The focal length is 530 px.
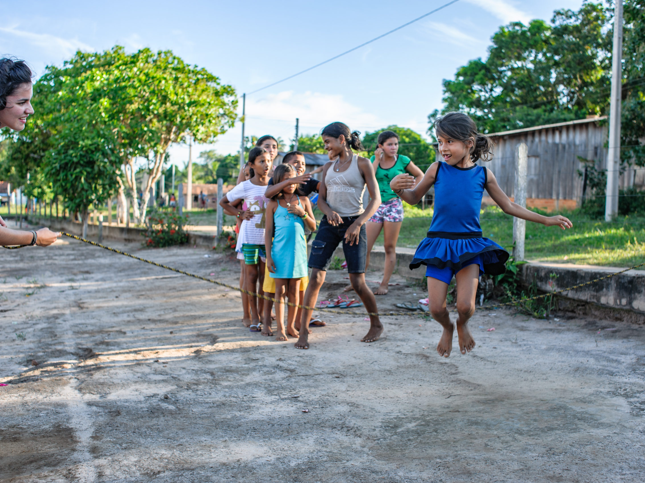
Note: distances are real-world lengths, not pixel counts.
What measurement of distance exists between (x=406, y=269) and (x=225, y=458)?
5.44 meters

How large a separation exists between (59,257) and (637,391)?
13.4 metres

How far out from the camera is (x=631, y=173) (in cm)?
1690

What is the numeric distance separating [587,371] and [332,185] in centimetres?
263

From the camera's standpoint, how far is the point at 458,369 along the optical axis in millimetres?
4110

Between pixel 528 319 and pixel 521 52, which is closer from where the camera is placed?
pixel 528 319

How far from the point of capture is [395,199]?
22.0 ft

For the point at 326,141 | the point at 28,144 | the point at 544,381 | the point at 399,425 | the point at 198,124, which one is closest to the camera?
the point at 399,425

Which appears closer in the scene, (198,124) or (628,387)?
(628,387)

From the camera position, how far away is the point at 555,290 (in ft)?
18.8

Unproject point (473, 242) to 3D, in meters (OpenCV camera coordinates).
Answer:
(1.06, 0.00, 3.69)

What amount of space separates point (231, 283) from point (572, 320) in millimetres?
5097

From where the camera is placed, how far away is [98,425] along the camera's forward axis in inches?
121

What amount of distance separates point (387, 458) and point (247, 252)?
10.9ft

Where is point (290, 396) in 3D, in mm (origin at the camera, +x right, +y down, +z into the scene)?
(-216, 1040, 3575)

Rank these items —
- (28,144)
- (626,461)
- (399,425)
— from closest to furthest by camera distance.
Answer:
(626,461)
(399,425)
(28,144)

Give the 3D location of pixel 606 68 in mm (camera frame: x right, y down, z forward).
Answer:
(16168, -9853, 29828)

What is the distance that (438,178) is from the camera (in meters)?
3.78

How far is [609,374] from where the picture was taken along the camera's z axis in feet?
12.5

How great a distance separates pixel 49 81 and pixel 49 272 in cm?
1647

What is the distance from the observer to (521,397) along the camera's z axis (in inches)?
135

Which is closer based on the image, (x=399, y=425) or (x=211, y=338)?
(x=399, y=425)

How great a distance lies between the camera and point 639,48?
1042cm
